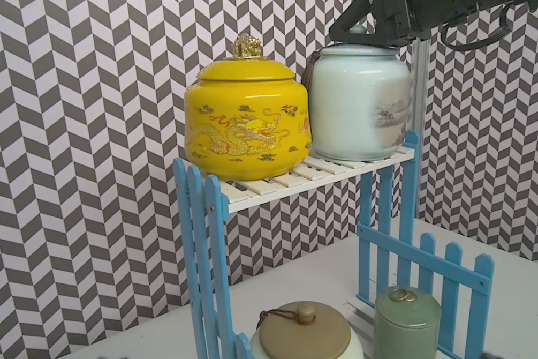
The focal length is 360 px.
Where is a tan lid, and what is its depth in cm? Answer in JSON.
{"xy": [305, 337], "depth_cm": 38.2}
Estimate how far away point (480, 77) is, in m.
0.821
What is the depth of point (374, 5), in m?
0.380
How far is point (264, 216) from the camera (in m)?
0.741
